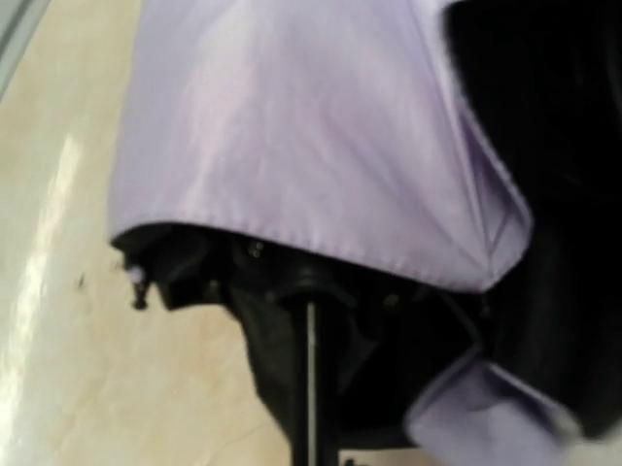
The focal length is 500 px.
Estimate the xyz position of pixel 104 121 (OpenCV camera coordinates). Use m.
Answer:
(-0.119, -0.066, 0.277)

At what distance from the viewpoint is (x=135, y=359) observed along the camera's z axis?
0.765 ft

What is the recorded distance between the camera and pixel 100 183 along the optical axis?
0.863 feet

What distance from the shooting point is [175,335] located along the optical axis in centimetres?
24.3

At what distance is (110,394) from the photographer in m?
0.224

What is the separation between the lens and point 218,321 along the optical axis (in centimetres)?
25.0

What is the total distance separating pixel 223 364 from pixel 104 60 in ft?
0.665

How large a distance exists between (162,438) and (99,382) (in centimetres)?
4.1

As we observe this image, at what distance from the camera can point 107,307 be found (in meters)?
0.239

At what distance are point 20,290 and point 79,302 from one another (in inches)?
1.23

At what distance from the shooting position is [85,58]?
0.953ft

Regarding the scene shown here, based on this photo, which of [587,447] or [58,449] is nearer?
[58,449]

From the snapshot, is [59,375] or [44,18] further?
[44,18]

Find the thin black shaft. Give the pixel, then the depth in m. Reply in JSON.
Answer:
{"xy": [311, 380], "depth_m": 0.077}

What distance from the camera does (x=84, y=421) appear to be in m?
0.216

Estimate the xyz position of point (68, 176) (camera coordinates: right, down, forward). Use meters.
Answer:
(-0.132, -0.032, 0.259)

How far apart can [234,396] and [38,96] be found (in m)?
0.210
